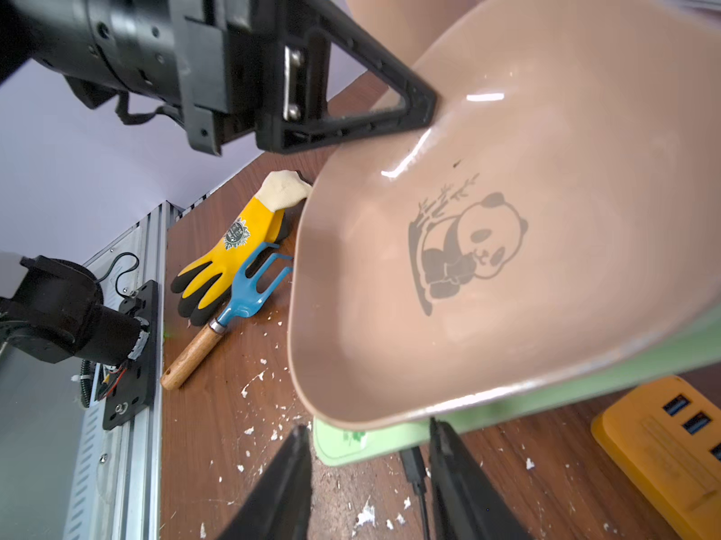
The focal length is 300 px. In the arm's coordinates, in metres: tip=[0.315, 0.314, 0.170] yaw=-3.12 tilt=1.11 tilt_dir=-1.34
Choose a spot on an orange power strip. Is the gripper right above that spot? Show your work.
Orange power strip: pixel (702, 469)
Where the gripper would land: (402, 458)
Offset right in the image ≈ 0.125 m
Offset up in the image ≈ -0.002 m
Image right, in the arm's axes = (cos(yaw), sin(yaw)) = (cos(-3.12), sin(-3.12)) = (-1.000, -0.022)
Image up, in the arm's axes = (-sin(yaw), cos(yaw)) = (0.022, -1.000)
Move = offset right * image right + offset up * image up = 0.125 * (-1.000, -0.022) + (-0.002) * (0.022, -1.000) = (-0.125, -0.001) m
Target = tip + move = (0.315, 0.314) + (-0.125, -0.001) = (0.190, 0.313) m
Distance to move = sqrt((-0.125)^2 + (-0.001)^2) = 0.125 m
Lined up (within 0.02 m)? 0.125 >= 0.02, so no
